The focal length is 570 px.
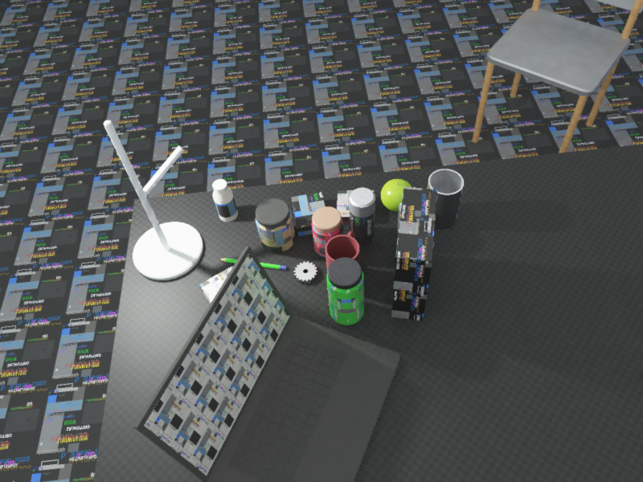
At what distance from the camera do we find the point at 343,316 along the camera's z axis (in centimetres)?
108.9

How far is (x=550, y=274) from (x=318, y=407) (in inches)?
21.43

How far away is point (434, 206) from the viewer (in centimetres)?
102.2

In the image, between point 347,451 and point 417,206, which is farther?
point 417,206

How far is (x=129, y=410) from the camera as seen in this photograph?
3.425 ft

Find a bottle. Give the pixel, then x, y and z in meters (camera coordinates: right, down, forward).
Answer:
[224, 201], at (-0.211, -0.087, 1.243)

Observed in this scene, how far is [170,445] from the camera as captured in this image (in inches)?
34.11

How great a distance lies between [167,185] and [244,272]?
1.72 m

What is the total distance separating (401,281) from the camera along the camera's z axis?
101.6 centimetres

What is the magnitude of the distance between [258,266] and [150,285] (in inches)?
12.55

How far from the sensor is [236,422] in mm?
1003

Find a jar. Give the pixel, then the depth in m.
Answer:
(346, 291), 1.017 m

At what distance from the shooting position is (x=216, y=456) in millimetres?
964

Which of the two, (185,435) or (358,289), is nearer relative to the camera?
(185,435)

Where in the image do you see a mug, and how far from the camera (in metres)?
[446, 201], 1.171 metres

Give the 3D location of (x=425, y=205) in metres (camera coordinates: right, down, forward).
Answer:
(0.187, -0.064, 1.025)

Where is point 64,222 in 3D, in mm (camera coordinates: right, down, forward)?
(-1119, -79, 2482)

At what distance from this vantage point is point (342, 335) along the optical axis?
3.590 feet

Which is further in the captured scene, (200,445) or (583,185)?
(583,185)

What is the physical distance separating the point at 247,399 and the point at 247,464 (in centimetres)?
11.3

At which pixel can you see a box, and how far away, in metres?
[414, 253], 0.964 metres
